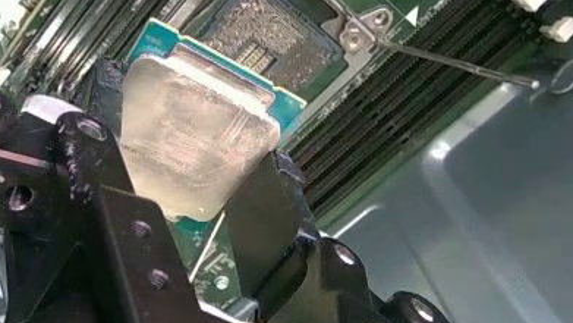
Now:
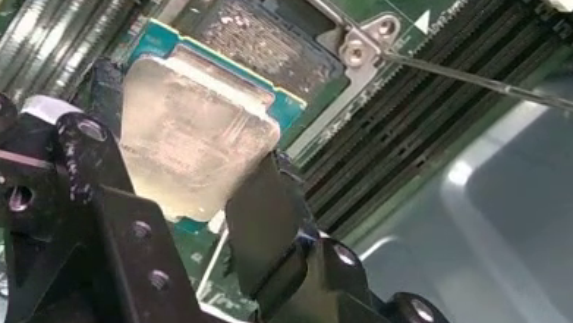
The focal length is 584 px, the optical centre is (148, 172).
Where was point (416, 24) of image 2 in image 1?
[407, 17]
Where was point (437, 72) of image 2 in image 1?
[425, 58]
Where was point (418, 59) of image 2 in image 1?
[408, 46]
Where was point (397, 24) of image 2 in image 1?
[390, 16]
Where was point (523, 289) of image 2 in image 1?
[487, 244]
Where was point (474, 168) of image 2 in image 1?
[452, 146]
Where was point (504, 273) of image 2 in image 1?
[472, 232]
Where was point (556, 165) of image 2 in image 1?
[519, 143]
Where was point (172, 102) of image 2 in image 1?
moved
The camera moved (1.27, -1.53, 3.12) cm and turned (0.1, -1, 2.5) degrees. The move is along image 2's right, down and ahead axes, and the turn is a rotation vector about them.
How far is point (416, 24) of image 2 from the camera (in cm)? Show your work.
Same point in image 1: (407, 17)
Lens distortion: small
Corrected for the turn = (407, 17) rotated by (-0.1, 1, -2.5) degrees = (412, 5)
Parallax in y = 5 - 24 = -19 px
Pixels from centre = 5 - 172 = -167 px
Depth = (focal length · move down - pixels from centre · move ahead) / parallax = (584 · (-1.53) - (-167) · 3.12) / (-19) = (-893.52 - (-521.04)) / (-19) = -372.48 / (-19) = 19.6 cm
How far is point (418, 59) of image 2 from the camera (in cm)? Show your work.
Same point in image 1: (408, 46)
Lens distortion: small
Corrected for the turn = (408, 46) rotated by (-0.1, 1, -2.5) degrees = (414, 35)
Parallax in y = 35 - 59 = -24 px
Pixels from centre = 35 - 172 = -137 px
Depth = (focal length · move down - pixels from centre · move ahead) / parallax = (584 · (-1.53) - (-137) · 3.12) / (-24) = (-893.52 - (-427.44)) / (-24) = -466.08 / (-24) = 19.4 cm
